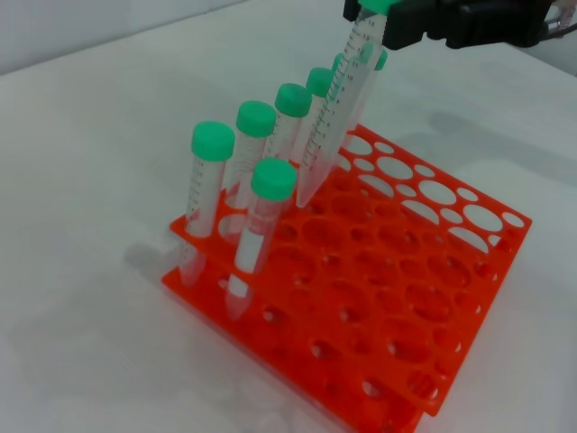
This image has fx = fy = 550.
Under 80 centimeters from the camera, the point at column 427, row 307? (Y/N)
Y
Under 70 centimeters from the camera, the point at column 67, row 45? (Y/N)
Y
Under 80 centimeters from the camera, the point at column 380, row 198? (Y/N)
Y
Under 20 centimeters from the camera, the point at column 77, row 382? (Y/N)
N
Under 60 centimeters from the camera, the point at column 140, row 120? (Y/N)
Y
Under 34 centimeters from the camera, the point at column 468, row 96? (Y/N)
N
